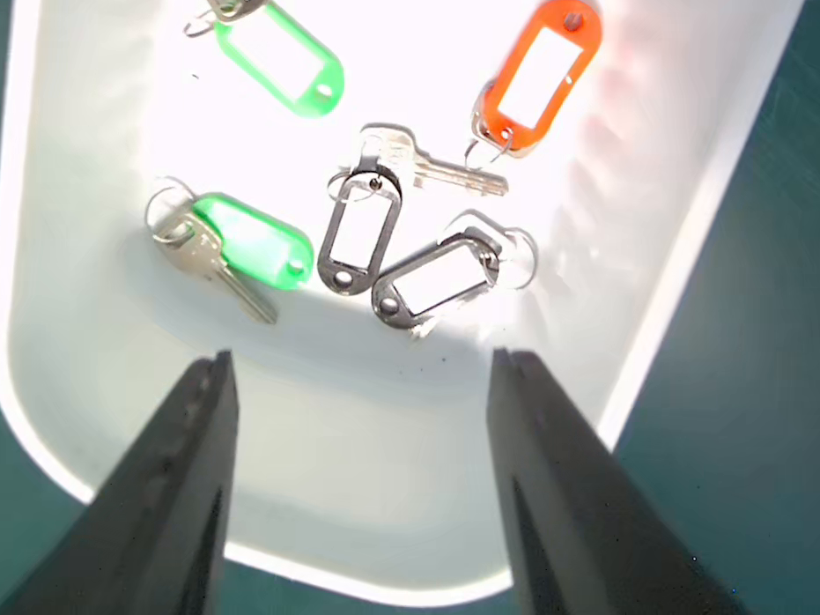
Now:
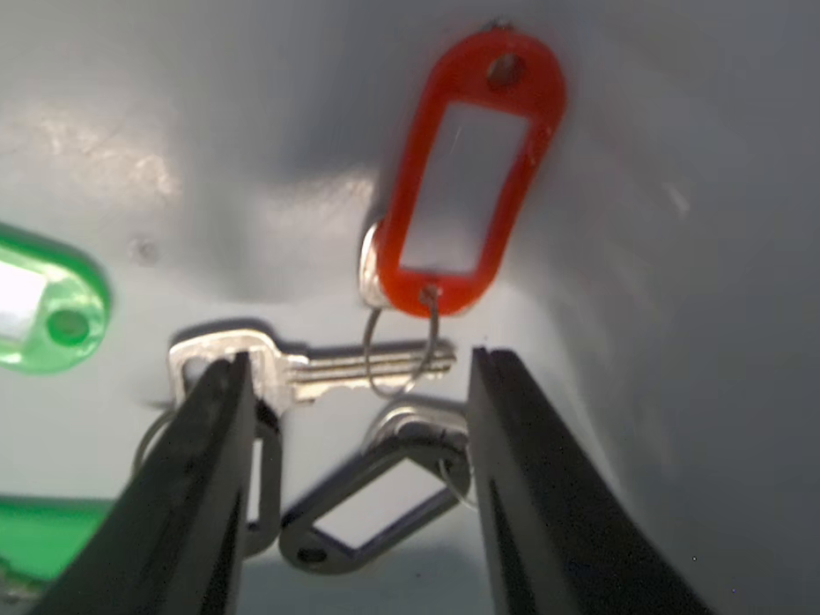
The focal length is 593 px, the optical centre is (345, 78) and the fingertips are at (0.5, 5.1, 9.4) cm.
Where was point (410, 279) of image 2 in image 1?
[499, 121]
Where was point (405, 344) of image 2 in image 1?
[483, 173]
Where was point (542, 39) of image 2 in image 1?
[595, 8]
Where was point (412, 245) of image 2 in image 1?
[505, 101]
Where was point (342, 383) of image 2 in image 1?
[442, 182]
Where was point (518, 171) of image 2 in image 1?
[569, 76]
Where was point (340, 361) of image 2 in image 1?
[445, 170]
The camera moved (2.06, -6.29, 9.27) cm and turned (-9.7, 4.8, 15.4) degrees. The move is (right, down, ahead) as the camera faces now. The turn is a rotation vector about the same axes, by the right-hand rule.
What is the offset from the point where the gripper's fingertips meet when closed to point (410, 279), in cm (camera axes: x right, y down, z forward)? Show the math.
Match in image 1: (499, 121)
Lens distortion: small
With the camera's turn undone = (499, 121) rotated by (9.7, -4.8, -15.4) degrees = (441, -14)
Parallax in y = -14 − 279 = -293 px
Pixels from centre = -14 − 78 = -92 px
Depth = (focal length × move down − pixels from centre × move ahead) ÷ parallax = (593 × (-6.29) − (-92) × 9.27) ÷ (-293) = (-3729.97 − (-852.84)) ÷ (-293) = -2877.13 ÷ (-293) = 9.8 cm
Right of the camera ≈ 1.1 cm
Down from the camera ≈ 3.1 cm
Offset = (right, down, depth) − fingertips = (1.1, 3.1, 9.8) − (0.5, 5.1, 9.4) = (0.6, -2.0, 0.4) cm
Would the fingertips close on that exact spot? maybe
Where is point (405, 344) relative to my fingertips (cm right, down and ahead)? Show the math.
Match in image 1: (483, 173)
Lens distortion: small
With the camera's turn undone = (483, 173) rotated by (9.7, -4.8, -15.4) degrees = (438, 40)
Parallax in y = 40 − 344 = -304 px
Pixels from centre = 40 − 78 = -38 px
Depth = (focal length × move down − pixels from centre × move ahead) ÷ parallax = (593 × (-6.29) − (-38) × 9.27) ÷ (-304) = (-3729.97 − (-352.26)) ÷ (-304) = -3377.71 ÷ (-304) = 11.1 cm
Right of the camera ≈ 1.1 cm
Down from the camera ≈ 4.6 cm
Offset = (right, down, depth) − fingertips = (1.1, 4.6, 11.1) − (0.5, 5.1, 9.4) = (0.6, -0.5, 1.7) cm
Would the fingertips close on that exact spot? no
